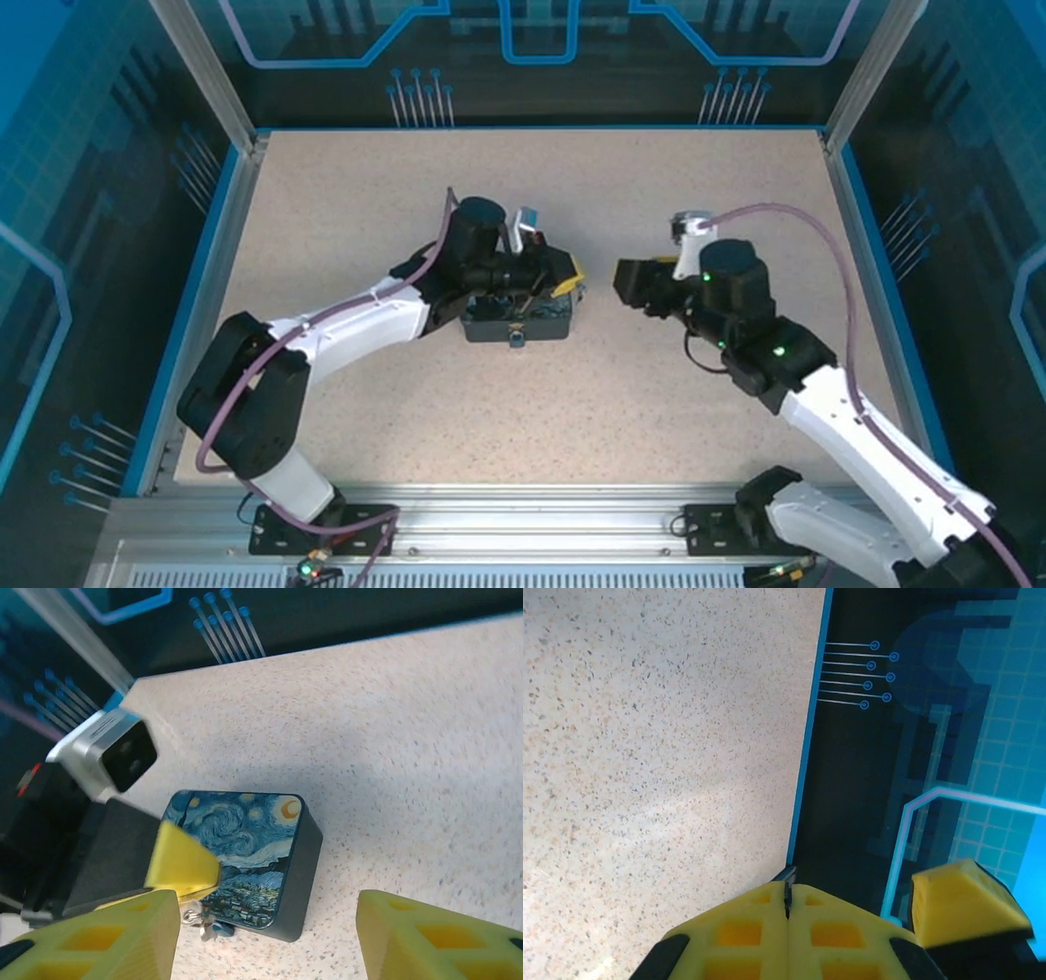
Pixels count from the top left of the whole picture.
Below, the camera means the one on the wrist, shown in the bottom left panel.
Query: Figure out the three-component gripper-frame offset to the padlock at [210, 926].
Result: left 55 millimetres, down 194 millimetres and forward 156 millimetres
